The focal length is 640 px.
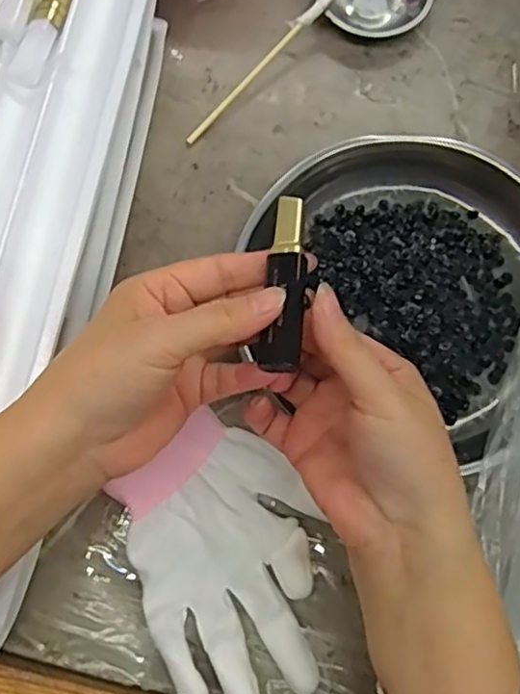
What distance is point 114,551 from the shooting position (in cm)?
36.1

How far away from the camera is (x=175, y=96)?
430mm

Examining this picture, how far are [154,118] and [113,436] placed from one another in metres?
0.244

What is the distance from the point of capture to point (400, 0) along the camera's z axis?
0.444 meters

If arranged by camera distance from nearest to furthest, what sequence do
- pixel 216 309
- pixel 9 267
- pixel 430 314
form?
pixel 216 309 → pixel 9 267 → pixel 430 314

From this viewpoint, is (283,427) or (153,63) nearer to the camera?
(283,427)

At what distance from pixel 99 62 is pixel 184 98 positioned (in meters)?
0.094

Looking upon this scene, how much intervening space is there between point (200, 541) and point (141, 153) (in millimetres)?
240

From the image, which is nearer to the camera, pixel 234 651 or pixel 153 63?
pixel 234 651

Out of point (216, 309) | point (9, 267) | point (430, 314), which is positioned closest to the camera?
point (216, 309)

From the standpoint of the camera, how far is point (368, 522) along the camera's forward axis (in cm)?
27.8

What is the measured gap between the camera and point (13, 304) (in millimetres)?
319

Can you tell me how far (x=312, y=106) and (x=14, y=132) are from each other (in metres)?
0.198

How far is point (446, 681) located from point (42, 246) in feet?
0.883

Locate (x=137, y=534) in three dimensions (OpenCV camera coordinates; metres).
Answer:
(-0.065, 0.099, 0.349)

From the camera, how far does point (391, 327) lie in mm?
389

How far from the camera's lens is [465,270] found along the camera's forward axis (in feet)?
1.315

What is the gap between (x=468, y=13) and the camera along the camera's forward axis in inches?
17.55

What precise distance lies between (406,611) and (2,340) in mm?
224

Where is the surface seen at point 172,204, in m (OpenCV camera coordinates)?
(-0.056, -0.092, 0.412)

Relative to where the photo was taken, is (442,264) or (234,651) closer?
(234,651)

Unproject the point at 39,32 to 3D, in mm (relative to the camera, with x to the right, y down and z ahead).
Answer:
(-120, -171, 342)

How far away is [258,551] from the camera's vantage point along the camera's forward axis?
353 mm
